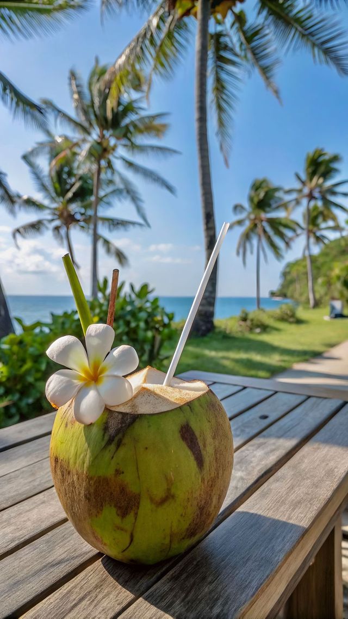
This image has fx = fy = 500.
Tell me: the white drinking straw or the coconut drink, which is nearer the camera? the coconut drink
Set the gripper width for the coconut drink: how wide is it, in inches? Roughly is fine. 6 inches
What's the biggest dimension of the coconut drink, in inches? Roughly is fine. 10 inches
